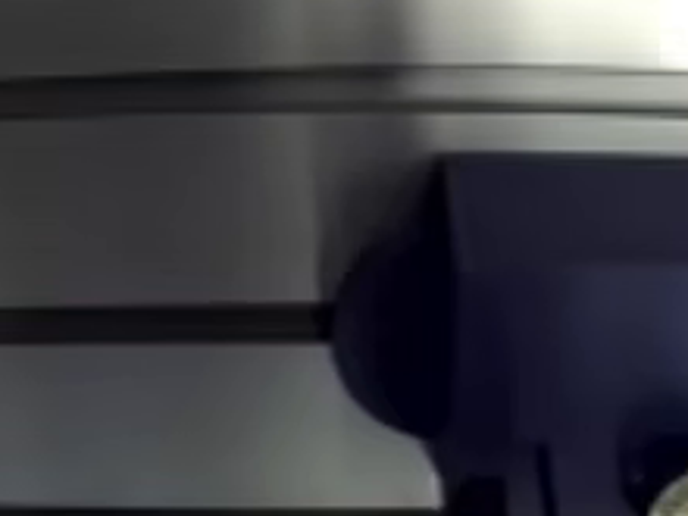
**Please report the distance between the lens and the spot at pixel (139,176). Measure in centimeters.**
Maybe 24.6cm.

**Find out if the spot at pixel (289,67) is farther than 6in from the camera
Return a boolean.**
True

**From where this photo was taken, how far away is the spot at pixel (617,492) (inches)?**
Roughly 7.3in from the viewpoint.

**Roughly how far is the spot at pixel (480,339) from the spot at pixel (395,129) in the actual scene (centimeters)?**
It's about 7.3cm.

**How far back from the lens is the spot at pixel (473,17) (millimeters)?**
232mm or so.

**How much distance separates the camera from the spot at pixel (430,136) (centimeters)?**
The spot at pixel (430,136) sits about 24.0cm away.

